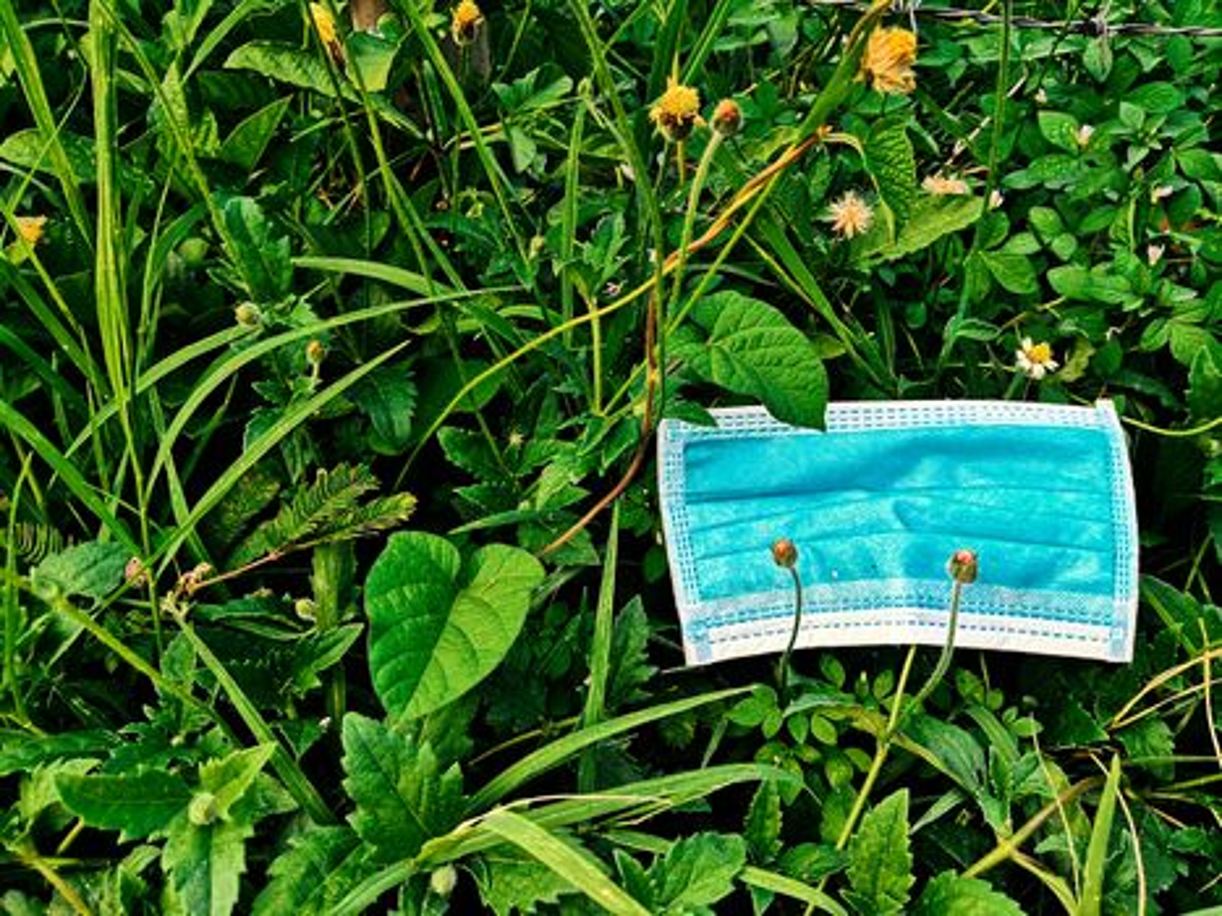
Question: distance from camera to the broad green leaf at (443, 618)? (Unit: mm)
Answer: Roughly 708 mm.

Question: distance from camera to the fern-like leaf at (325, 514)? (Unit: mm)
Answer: Roughly 767 mm.

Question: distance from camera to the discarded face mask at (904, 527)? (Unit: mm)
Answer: Roughly 784 mm.

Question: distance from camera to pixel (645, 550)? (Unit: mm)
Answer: Roughly 815 mm.

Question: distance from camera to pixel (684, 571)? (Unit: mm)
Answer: Roughly 775 mm.

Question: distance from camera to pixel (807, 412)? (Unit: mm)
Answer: Roughly 728 mm.

